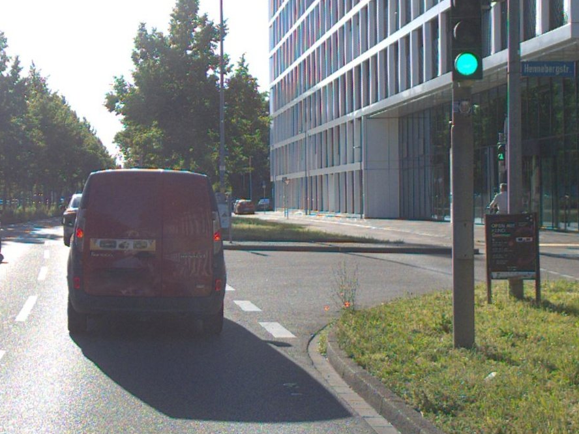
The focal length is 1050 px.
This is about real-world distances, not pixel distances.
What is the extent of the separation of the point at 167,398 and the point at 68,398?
29.6 inches

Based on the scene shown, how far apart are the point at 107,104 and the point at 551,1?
2467 centimetres

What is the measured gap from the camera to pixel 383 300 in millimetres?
15141

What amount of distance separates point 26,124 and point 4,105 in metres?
10.4

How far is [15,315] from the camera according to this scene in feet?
42.8

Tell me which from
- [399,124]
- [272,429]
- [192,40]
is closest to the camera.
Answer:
[272,429]

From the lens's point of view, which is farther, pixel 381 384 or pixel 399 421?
pixel 381 384

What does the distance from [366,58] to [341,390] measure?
62.9 metres

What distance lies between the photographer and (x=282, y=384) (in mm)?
8726

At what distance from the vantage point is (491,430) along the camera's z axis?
6.50 m

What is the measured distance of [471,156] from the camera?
38.9 metres

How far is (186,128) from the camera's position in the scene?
51.6 meters

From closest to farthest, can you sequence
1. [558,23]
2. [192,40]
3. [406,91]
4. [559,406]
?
[559,406] < [558,23] < [192,40] < [406,91]

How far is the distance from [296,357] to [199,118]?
42840 mm

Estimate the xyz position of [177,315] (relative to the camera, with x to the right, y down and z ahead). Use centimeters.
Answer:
(-117, 98, 1089)

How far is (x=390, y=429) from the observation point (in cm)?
713

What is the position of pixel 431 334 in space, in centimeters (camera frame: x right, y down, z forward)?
(139, 110, 1055)

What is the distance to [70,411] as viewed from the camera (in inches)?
291

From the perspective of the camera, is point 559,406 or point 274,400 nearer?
point 559,406

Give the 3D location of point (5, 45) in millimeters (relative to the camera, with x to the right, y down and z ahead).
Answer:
(-14779, -8543, 53569)

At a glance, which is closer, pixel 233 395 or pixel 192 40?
pixel 233 395

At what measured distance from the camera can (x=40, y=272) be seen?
19.8 meters

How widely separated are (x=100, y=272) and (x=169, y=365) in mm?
1844
